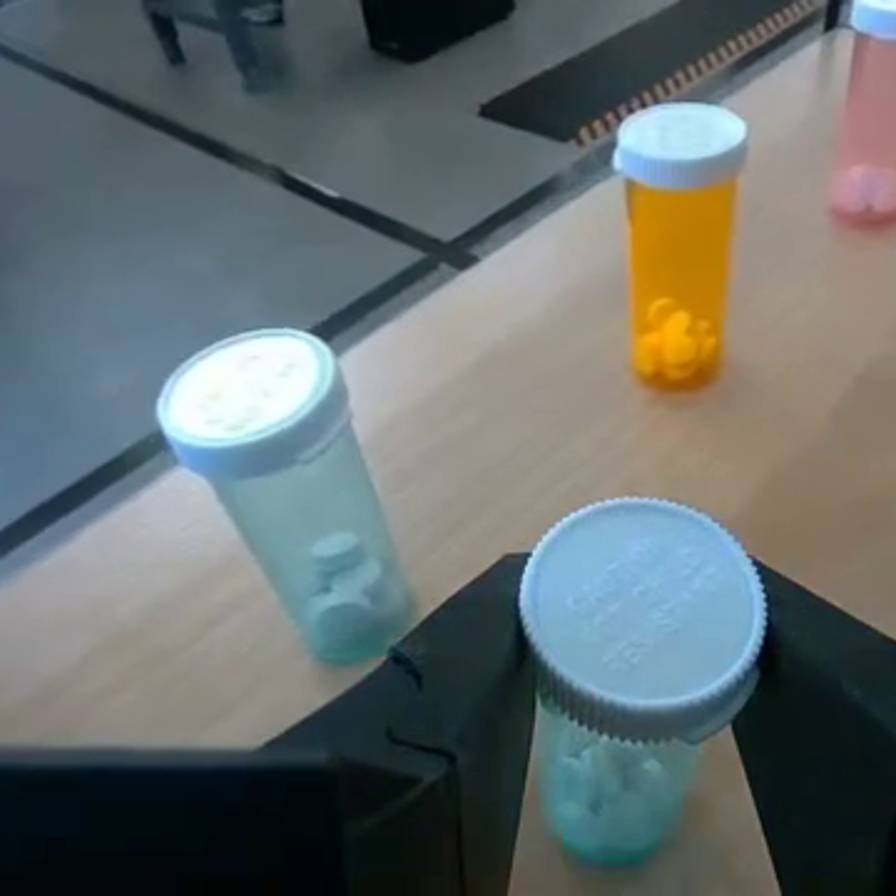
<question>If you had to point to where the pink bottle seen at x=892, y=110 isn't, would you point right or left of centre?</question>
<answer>left</answer>
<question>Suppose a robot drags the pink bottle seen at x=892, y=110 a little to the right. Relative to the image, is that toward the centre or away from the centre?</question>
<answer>away from the centre</answer>
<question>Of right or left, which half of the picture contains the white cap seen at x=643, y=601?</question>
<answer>right</answer>
